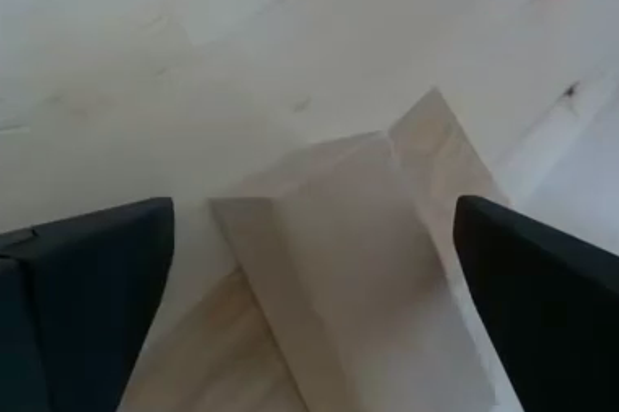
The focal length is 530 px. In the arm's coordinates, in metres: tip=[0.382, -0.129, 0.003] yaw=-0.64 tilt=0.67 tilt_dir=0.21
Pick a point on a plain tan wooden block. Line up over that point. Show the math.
Plain tan wooden block: pixel (360, 272)
Spot straight below the gripper: (308, 222)
Gap right in the image: about 0.005 m
Gap up in the image: about -0.010 m
Image right, in the arm's axes = (cos(yaw), sin(yaw)) = (cos(-0.64), sin(-0.64)) = (0.802, -0.597)
Image up, in the arm's axes = (-sin(yaw), cos(yaw)) = (0.597, 0.802)
Move = gap right * image right + gap up * image up = 0.005 * (0.802, -0.597) + (-0.010) * (0.597, 0.802) = (-0.002, -0.011) m
Target = tip + move = (0.382, -0.129) + (-0.002, -0.011) = (0.380, -0.140) m
Distance to move = sqrt((-0.002)^2 + (-0.011)^2) = 0.011 m
Lined up to begin with (within 0.02 m)? 0.011 < 0.02, so yes
